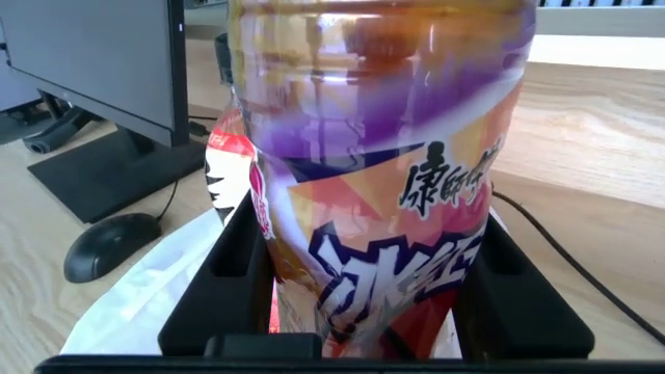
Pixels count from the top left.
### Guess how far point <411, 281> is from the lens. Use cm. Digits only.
7.8

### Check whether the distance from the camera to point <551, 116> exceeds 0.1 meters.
Yes

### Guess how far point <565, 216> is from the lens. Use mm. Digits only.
353

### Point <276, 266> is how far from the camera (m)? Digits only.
0.091

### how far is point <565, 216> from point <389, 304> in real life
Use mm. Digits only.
356

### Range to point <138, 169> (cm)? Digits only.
46.5

